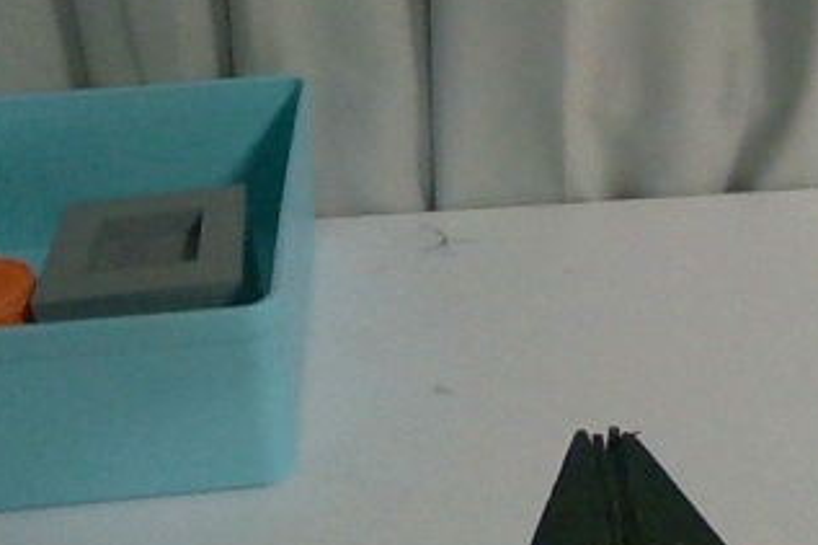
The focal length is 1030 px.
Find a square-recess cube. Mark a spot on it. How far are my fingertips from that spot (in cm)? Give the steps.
Where the fingertips would meet: at (561, 455), depth ~ 10.0 cm
Square-recess cube: at (150, 251), depth ~ 48.0 cm
Ahead = object depth - fingertip depth = 48.0 - 10.0 = 38.0 cm
Right of the fingertips ~ -16.2 cm
Down from the fingertips ~ -1.0 cm
Distance = sqrt(ahead**2 + right**2 + down**2) = sqrt(38.0**2 + (-16.2)**2 + (-1.0)**2) = 41.3 cm
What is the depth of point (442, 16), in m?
0.58
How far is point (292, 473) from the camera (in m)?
0.47
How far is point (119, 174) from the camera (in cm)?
60.4
